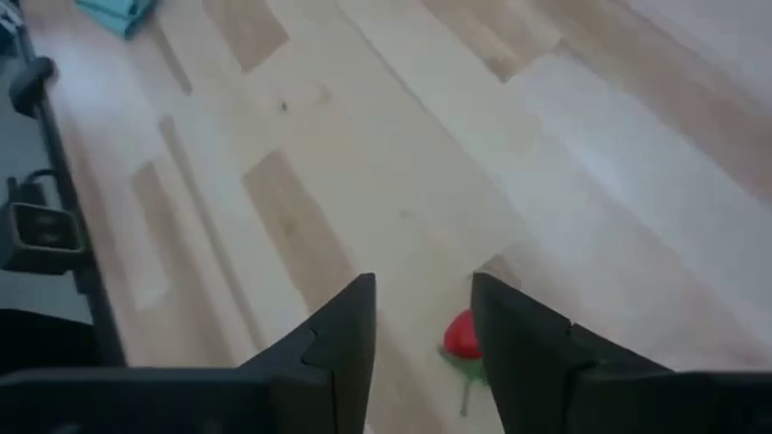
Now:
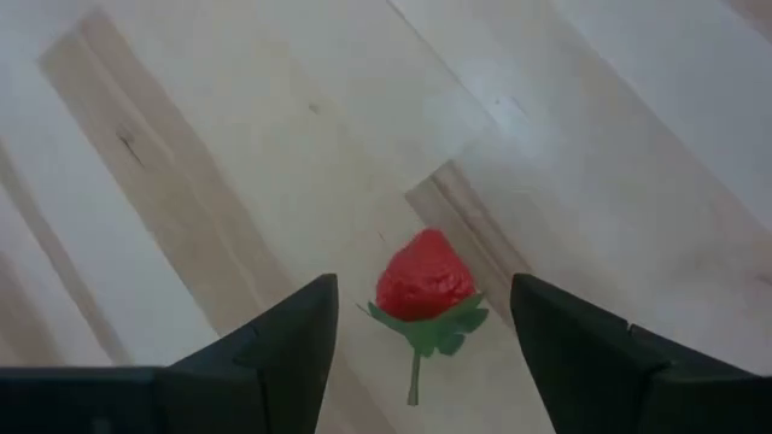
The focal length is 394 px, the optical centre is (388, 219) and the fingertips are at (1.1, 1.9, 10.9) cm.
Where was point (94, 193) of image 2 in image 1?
[266, 264]
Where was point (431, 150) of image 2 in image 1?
[485, 247]
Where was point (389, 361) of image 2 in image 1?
[448, 385]
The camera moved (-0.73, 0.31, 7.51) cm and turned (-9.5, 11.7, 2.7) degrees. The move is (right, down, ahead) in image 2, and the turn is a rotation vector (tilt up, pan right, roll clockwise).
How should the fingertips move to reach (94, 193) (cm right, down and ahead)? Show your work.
Same point in image 1: (266, 264)
Lens distortion: small
With the camera's turn undone = (266, 264) rotated by (9.5, -11.7, -2.7) degrees = (173, 208)
Disparity in x = 173 - 94 = 79 px
Pixels from centre = 173 - 388 = -215 px
Depth = (focal length * move right - pixels from centre * move ahead) / disparity = (394 * (-0.73) - (-215) * 7.51) / 79 = (-287.62 - (-1614.65)) / 79 = 1327.03 / 79 = 16.8 cm
Right of the camera = (x - centre x) * depth / focal length = (94 - 388) * 16.8 / 394 = -12.5 cm
Down from the camera = (y - centre y) * depth / focal length = (193 - 219) * 16.8 / 394 = -1.1 cm
From the fingertips = (right, down, depth) - fingertips = (-12.5, -1.1, 16.8) - (1.1, 1.9, 10.9) = (-13.6, -3.0, 5.9) cm
Is that point where the fingertips would close? no
